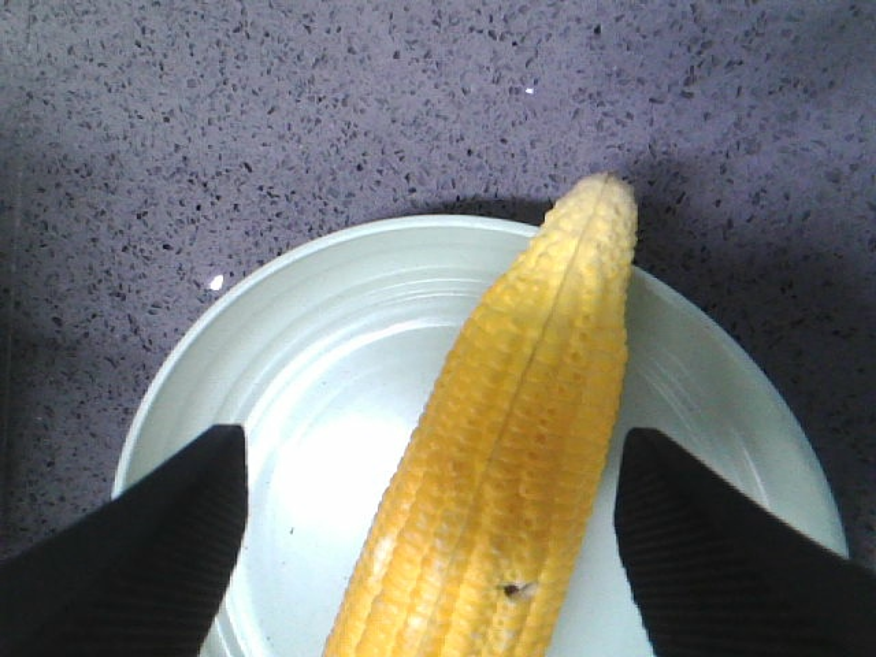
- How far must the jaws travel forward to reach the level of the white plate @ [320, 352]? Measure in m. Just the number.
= 0.083
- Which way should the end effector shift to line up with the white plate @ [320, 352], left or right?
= left
